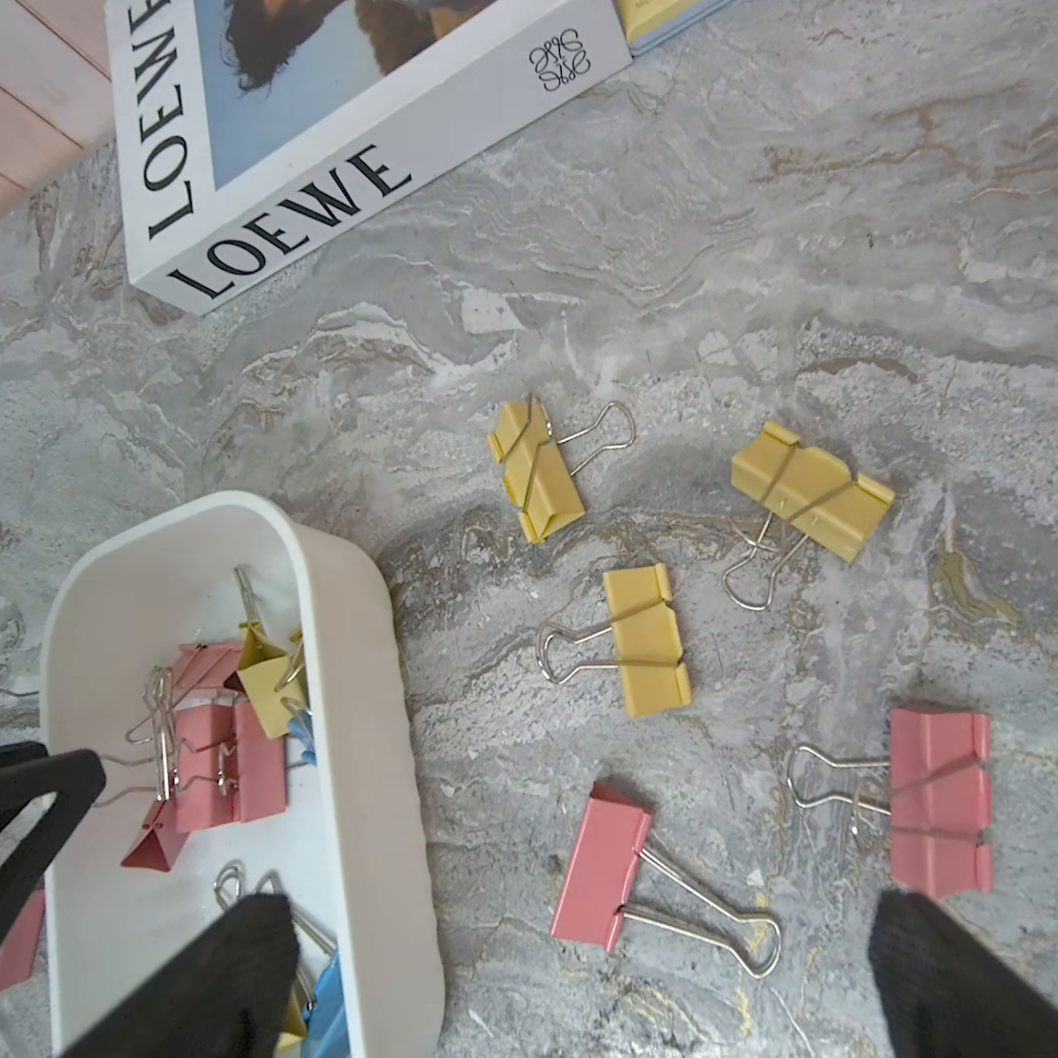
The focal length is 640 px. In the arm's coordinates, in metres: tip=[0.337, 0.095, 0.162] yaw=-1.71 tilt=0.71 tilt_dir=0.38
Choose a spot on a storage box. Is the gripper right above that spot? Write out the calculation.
Storage box: pixel (365, 690)
Where the gripper would land: (753, 771)
Error right in the picture ≈ -0.143 m
Error up in the picture ≈ 0.024 m
Picture right, in the arm's axes = (cos(yaw), sin(yaw)) = (cos(-1.71), sin(-1.71)) = (-0.139, -0.990)
Picture up, in the arm's axes = (-sin(yaw), cos(yaw)) = (0.990, -0.139)
Move = error right × picture right + error up × picture up = -0.143 × (-0.139, -0.990) + 0.024 × (0.990, -0.139) = (0.044, 0.138) m
Target = tip + move = (0.337, 0.095) + (0.044, 0.138) = (0.381, 0.233) m
Length of the move = √(0.044² + 0.138²) = 0.145 m
Lined up (within 0.02 m)? 0.145 ≥ 0.02, so no
